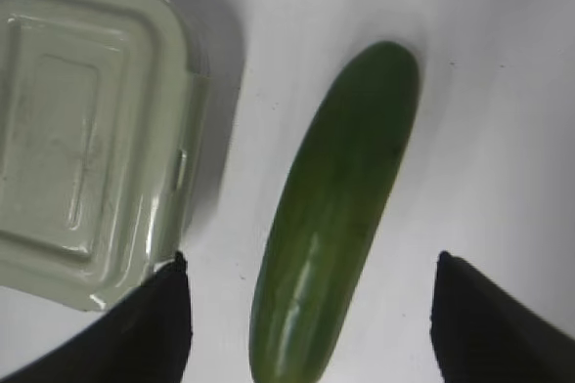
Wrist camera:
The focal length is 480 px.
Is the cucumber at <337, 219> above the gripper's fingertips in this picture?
yes
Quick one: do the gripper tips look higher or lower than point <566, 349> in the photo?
higher
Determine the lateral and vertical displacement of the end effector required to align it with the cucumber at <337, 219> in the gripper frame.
1.4cm to the right, 2.9cm down
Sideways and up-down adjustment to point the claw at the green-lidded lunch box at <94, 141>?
9.6cm to the left, 0.3cm up
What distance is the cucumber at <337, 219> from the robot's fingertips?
10.0cm
